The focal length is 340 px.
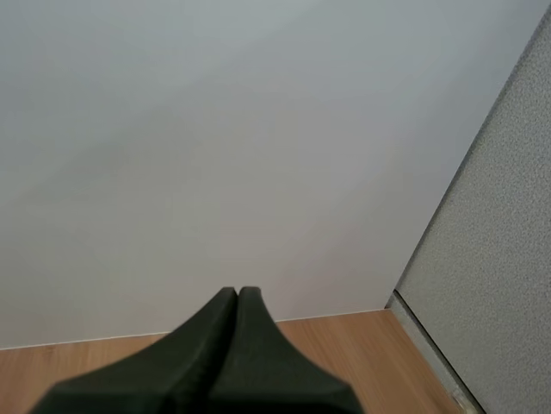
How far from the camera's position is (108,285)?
0.421m

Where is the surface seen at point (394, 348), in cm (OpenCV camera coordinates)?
(19.1, 22.5, 54.2)

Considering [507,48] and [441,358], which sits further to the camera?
[441,358]

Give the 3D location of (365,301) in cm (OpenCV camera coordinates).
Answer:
(15.4, 15.9, 58.4)

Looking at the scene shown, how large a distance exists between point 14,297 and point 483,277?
0.587 meters

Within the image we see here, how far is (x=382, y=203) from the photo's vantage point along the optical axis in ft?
1.487

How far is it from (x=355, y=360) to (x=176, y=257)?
1.034 feet

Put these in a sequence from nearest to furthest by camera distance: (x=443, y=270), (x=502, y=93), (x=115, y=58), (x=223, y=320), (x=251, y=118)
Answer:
(x=223, y=320)
(x=115, y=58)
(x=251, y=118)
(x=502, y=93)
(x=443, y=270)

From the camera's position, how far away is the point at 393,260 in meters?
0.535

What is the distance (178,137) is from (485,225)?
388mm

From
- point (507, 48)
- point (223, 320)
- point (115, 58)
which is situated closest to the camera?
point (223, 320)

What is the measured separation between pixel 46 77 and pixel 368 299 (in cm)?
53.9

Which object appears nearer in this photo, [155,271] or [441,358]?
[155,271]

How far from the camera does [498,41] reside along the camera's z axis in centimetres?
35.2

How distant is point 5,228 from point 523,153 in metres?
0.569

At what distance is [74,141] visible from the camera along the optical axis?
30.4cm

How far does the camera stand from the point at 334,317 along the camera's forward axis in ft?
1.893

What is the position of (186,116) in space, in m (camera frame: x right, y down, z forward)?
(-0.086, -0.089, 0.314)

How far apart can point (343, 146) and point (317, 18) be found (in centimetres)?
13.6

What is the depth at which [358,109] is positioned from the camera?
35.6cm

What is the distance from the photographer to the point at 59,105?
28.3cm

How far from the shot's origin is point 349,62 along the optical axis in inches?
12.69
